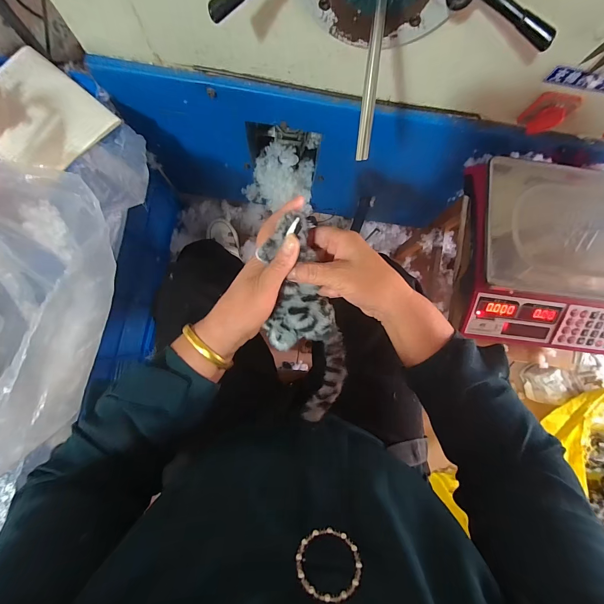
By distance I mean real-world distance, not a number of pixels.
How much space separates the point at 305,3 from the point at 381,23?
0.420 ft

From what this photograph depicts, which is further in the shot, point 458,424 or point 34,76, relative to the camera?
point 34,76

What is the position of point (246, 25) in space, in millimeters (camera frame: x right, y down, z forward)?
(-74, -373, 417)

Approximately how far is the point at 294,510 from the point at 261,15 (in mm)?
547

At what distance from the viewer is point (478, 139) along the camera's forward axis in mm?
564

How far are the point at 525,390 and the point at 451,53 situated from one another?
102.4cm

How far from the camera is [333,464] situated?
24.4cm

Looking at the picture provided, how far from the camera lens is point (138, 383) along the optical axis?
285 millimetres

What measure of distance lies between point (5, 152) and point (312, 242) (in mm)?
531

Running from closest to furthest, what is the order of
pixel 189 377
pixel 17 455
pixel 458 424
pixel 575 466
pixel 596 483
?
pixel 189 377
pixel 458 424
pixel 17 455
pixel 575 466
pixel 596 483

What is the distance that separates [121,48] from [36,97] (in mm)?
166

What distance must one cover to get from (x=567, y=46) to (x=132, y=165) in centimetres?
66.8

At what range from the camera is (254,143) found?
72.1 centimetres

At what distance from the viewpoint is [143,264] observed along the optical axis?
0.80 metres

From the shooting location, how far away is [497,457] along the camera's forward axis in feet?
0.97

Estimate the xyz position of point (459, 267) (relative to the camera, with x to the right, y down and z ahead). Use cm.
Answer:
(31.1, -6.8, 61.1)

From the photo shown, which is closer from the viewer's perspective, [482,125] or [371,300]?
[371,300]

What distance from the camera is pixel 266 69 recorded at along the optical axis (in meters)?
0.48

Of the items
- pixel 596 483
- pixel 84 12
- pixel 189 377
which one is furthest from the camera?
pixel 596 483

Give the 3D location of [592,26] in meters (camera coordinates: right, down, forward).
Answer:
(0.342, -0.324, 0.364)

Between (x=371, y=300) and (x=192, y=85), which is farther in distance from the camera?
(x=192, y=85)

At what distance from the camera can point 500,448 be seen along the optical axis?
0.966 feet

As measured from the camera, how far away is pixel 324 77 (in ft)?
1.56
